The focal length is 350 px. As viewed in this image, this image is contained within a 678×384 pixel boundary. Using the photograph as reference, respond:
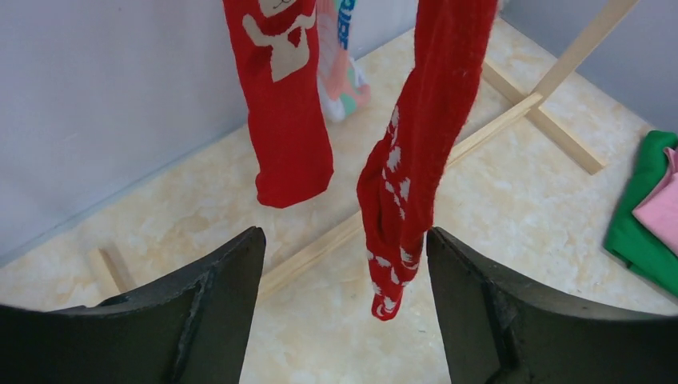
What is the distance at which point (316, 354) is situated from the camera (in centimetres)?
35.5

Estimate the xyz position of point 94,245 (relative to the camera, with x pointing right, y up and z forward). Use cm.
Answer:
(-27.6, -5.9, 37.8)

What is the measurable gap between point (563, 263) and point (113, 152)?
548 millimetres

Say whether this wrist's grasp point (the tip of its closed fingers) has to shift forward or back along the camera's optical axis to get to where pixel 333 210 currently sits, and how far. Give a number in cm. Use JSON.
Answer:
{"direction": "forward", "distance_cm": 28.1}

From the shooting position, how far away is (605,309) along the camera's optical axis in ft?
0.216

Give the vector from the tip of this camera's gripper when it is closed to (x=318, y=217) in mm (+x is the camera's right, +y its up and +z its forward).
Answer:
(-32, -11, 274)

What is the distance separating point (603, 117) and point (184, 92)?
624 millimetres

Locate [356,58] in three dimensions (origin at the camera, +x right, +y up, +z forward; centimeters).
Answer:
(1.9, 21.6, 56.0)

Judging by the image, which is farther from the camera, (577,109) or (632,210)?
(577,109)

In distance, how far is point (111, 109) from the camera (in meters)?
0.338

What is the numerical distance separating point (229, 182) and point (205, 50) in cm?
15.3

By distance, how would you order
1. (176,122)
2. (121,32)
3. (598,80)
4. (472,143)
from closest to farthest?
(121,32)
(176,122)
(472,143)
(598,80)

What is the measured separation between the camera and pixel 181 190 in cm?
41.8

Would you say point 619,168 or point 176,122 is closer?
point 176,122

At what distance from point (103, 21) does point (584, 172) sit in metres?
0.601

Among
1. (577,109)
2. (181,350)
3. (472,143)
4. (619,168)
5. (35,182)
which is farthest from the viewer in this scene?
(577,109)

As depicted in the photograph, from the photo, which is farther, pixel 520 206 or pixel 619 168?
pixel 619 168

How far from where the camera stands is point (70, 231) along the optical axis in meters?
0.382

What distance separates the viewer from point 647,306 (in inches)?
16.51

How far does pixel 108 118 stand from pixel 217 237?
165 mm

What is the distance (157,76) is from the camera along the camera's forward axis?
348 mm

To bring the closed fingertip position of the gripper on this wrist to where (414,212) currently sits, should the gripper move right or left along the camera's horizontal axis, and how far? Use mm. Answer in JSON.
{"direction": "right", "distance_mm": 26}

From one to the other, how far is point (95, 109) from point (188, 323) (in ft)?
1.115

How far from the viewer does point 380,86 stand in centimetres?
53.0

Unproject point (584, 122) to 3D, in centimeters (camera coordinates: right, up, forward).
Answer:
(38.4, 11.2, 54.6)

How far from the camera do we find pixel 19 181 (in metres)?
0.326

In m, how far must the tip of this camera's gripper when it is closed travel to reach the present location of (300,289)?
0.254
